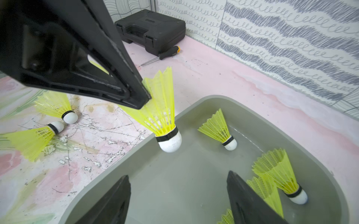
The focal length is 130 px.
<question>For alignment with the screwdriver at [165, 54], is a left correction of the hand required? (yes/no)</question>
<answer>Yes.</answer>
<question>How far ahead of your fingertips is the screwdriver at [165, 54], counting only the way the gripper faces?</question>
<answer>42.7 centimeters.</answer>
